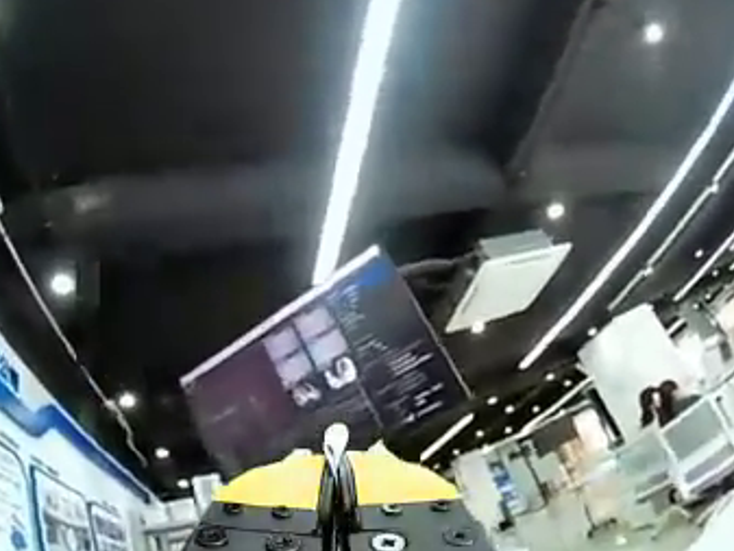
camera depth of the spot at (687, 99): 2961 millimetres
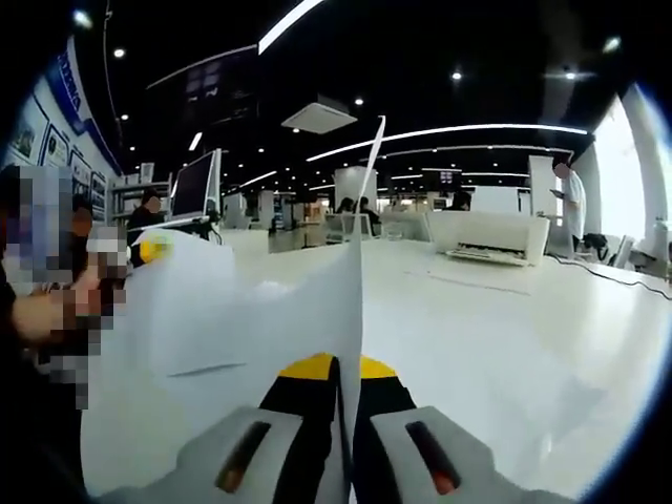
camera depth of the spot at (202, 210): 648 millimetres
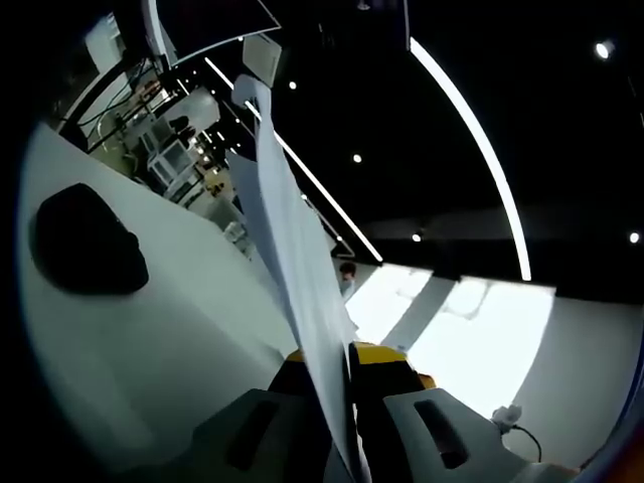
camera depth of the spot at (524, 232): 1747 millimetres
